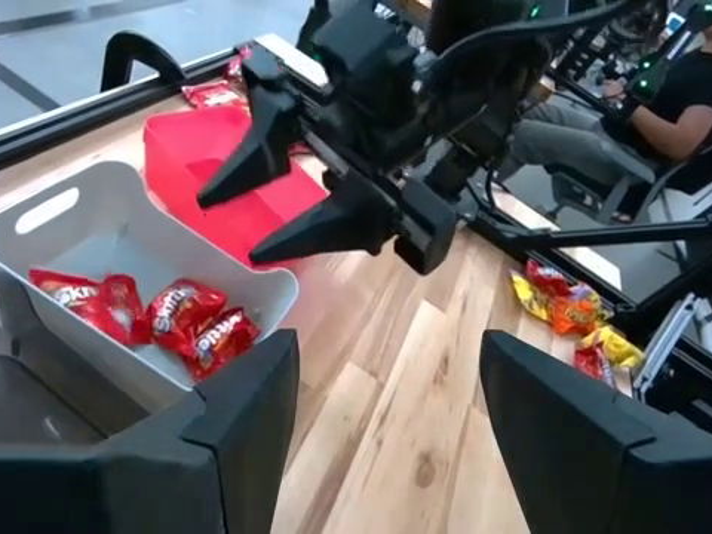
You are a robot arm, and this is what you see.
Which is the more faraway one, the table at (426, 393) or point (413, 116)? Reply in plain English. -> In this photo, of the table at (426, 393) and point (413, 116), the more distant one is the table at (426, 393).
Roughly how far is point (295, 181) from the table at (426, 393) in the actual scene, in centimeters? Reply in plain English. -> In the real scene, point (295, 181) and the table at (426, 393) are separated by 26.6cm, point to point.
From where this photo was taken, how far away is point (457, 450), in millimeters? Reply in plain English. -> Point (457, 450) sits 460mm from the camera.
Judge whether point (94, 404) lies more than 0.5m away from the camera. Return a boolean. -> false
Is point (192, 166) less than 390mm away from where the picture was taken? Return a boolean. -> false
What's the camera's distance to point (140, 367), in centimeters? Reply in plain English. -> The distance between the lens and point (140, 367) is 29.6cm.
